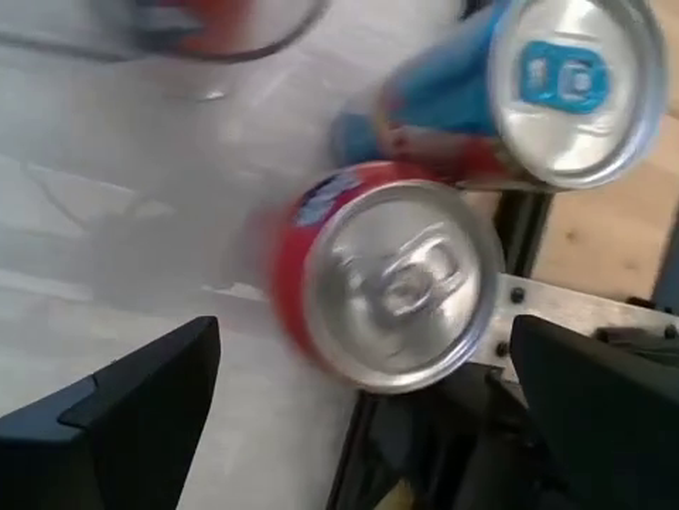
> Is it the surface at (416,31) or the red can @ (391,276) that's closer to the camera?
the red can @ (391,276)
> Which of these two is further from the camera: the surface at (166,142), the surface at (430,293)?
the surface at (166,142)
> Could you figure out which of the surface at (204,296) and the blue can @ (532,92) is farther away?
the surface at (204,296)
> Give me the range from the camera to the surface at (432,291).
13.1 cm
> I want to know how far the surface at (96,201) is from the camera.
20.9 cm
